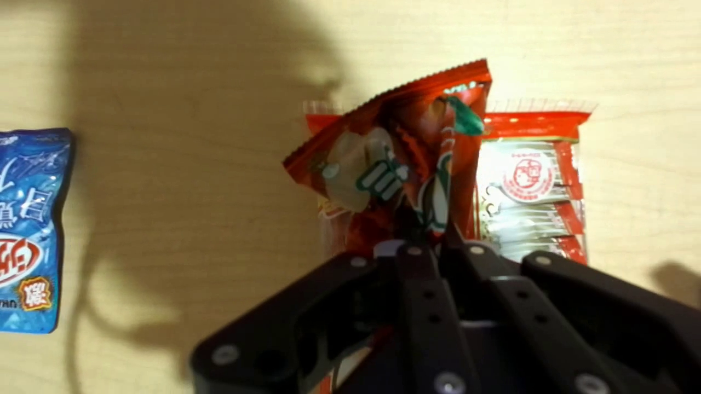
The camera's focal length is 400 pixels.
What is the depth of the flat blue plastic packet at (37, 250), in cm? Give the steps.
Real size ≈ 12.1 cm
Edges: (37, 130), (37, 334)
Apparent size = 334 - 130 = 204 px
Depth = focal length * real size / apparent size = 400 * 12.1 / 204 = 23.7 cm
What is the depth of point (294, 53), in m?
0.242
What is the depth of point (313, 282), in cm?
11.2
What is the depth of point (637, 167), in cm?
22.2
